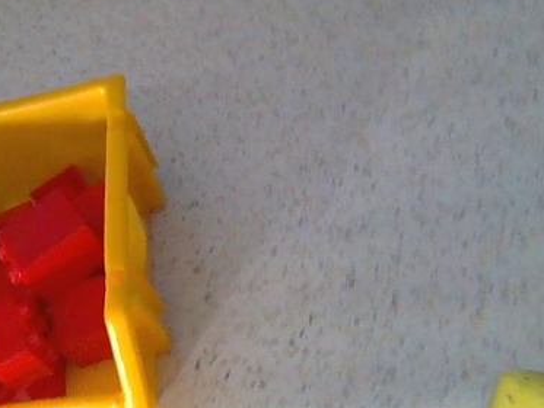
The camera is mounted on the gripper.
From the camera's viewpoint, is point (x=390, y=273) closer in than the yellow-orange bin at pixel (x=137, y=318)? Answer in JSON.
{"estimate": false}
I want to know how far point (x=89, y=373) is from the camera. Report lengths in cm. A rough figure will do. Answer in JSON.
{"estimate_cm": 28}
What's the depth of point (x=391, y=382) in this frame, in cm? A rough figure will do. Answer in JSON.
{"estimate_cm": 27}
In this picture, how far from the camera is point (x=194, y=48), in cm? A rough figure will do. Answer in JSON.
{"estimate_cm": 41}
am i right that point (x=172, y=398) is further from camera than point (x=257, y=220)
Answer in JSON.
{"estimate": false}
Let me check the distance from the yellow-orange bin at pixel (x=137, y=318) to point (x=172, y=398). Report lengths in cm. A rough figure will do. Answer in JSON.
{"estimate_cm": 6}
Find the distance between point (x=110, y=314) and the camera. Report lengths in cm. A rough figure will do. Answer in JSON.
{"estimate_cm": 22}
